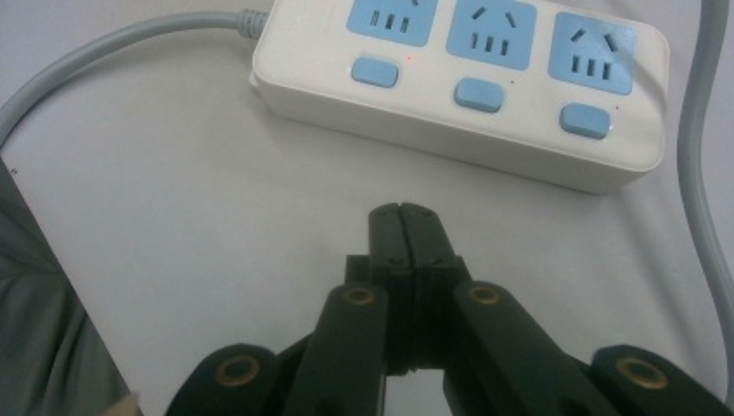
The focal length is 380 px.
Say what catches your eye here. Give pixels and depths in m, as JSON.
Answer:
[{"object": "blue switch", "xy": [478, 94], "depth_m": 0.145}]

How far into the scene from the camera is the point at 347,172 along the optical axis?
6.66 inches

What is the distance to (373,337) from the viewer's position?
6.0cm

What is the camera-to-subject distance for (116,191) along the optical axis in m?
0.165

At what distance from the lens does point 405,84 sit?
0.149 meters

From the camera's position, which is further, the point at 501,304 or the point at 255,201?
the point at 255,201

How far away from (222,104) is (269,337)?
10.8 cm

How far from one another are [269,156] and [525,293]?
0.414 ft

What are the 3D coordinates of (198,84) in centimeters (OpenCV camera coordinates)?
(-8.1, -5.9, 18.0)

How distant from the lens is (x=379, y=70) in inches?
5.88

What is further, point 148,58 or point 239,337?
point 148,58

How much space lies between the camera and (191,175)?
16.8cm

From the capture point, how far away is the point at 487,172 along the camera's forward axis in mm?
170

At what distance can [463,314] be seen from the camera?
0.067 meters

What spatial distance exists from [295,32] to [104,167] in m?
0.104

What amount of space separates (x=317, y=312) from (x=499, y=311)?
10.1 centimetres

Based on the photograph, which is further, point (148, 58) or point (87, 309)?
point (148, 58)

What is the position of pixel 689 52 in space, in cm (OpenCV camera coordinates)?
(16.3, -7.8, 18.9)
